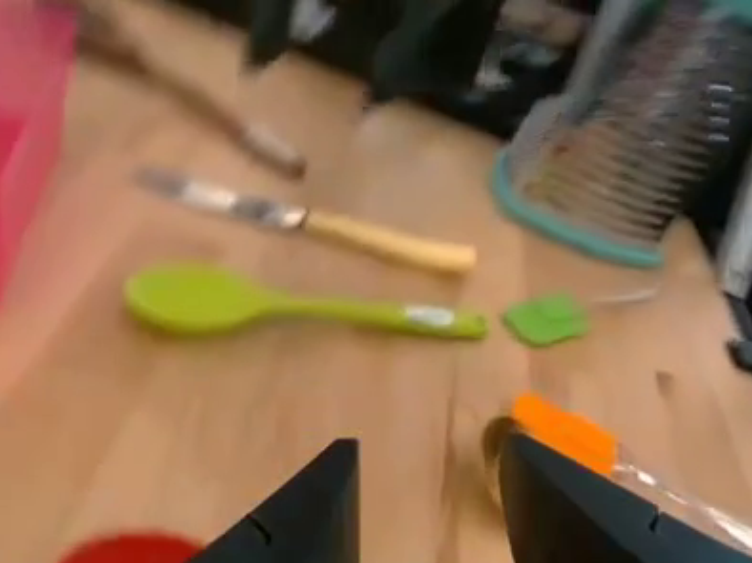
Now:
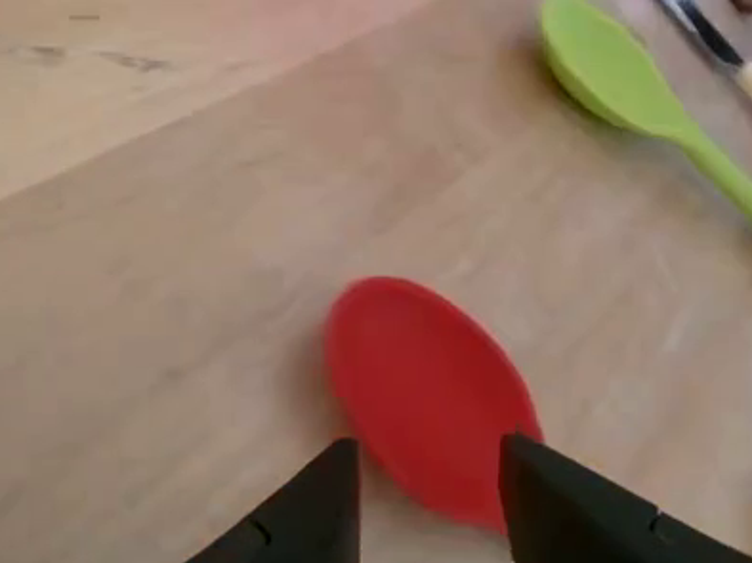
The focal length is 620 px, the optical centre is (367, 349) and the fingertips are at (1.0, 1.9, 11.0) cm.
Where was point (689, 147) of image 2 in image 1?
[278, 308]
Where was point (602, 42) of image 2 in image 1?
[184, 284]
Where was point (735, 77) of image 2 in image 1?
[304, 228]
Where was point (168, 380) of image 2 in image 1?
out of view
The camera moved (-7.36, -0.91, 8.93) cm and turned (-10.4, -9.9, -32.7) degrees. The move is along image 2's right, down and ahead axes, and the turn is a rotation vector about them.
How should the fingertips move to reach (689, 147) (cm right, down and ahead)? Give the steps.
Match in image 1: (278, 308)
Lens distortion: small
Without the rotation = (278, 308) rotated by (10.4, 9.9, 32.7) degrees = (448, 186)
Disparity in x = 448 − 689 = -241 px
Pixels from centre = 448 − 367 = 81 px
Depth = (focal length × move right − pixels from centre × move ahead) ÷ disparity = (620 × (-7.36) − 81 × 8.93) ÷ (-241) = (-4563.2 − 723.33) ÷ (-241) = -5286.53 ÷ (-241) = 21.9 cm
Right of the camera = (x − centre x) × depth ÷ focal length = (689 − 367) × 21.9 ÷ 620 = 11.4 cm
Down from the camera = (y − centre y) × depth ÷ focal length = (147 − 349) × 21.9 ÷ 620 = -7.1 cm
Offset = (right, down, depth) − fingertips = (11.4, -7.1, 21.9) − (1.0, 1.9, 11.0) = (10.4, -9.0, 10.9) cm
Between the fingers? no
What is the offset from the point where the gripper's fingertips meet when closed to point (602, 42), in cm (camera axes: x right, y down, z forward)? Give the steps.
Match in image 1: (184, 284)
Lens distortion: small
Without the rotation = (184, 284) rotated by (10.4, 9.9, 32.7) degrees = (381, 114)
Disparity in x = 381 − 602 = -221 px
Pixels from centre = 381 − 367 = 14 px
Depth = (focal length × move right − pixels from centre × move ahead) ÷ disparity = (620 × (-7.36) − 14 × 8.93) ÷ (-221) = (-4563.2 − 125.02) ÷ (-221) = -4688.22 ÷ (-221) = 21.2 cm
Right of the camera = (x − centre x) × depth ÷ focal length = (602 − 367) × 21.2 ÷ 620 = 8.0 cm
Down from the camera = (y − centre y) × depth ÷ focal length = (42 − 349) × 21.2 ÷ 620 = -10.5 cm
Offset = (right, down, depth) − fingertips = (8.0, -10.5, 21.2) − (1.0, 1.9, 11.0) = (7.0, -12.4, 10.2) cm
Between the fingers? no
